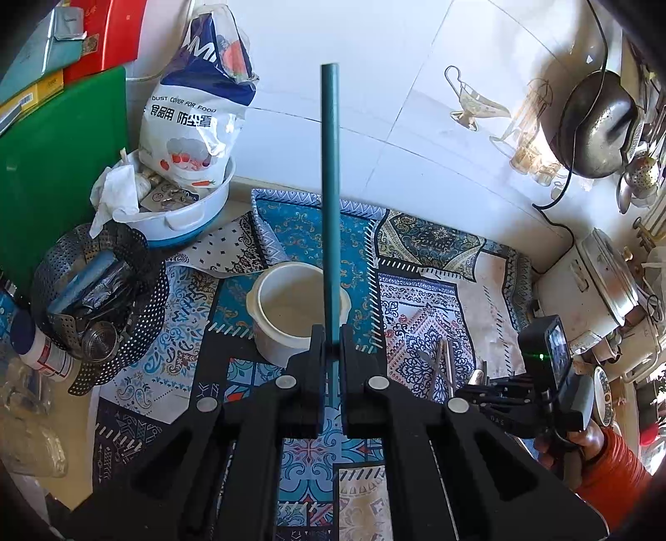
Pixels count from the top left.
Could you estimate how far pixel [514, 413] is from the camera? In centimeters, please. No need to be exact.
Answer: 16 cm
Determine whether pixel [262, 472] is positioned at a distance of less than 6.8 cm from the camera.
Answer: yes
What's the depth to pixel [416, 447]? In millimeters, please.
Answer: 51 mm
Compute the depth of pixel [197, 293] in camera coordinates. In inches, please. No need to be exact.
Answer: 12 in
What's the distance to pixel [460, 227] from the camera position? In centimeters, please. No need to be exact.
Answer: 47 cm
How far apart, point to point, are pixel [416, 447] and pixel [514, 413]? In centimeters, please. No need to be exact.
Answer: 20 cm
